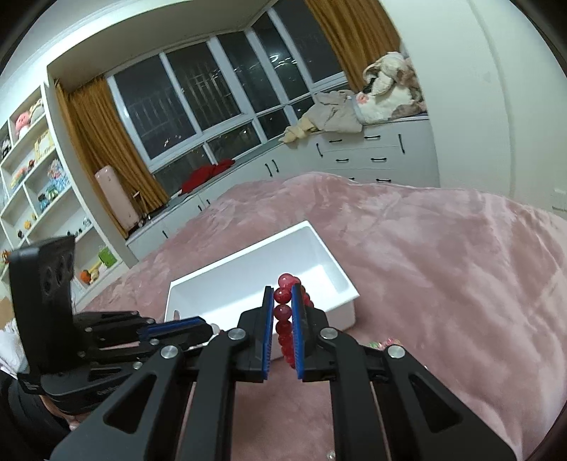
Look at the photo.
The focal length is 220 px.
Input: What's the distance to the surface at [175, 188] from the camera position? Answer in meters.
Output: 2.06 meters
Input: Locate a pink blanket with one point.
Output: [443, 266]
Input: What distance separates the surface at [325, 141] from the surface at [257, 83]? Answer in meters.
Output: 1.46 meters
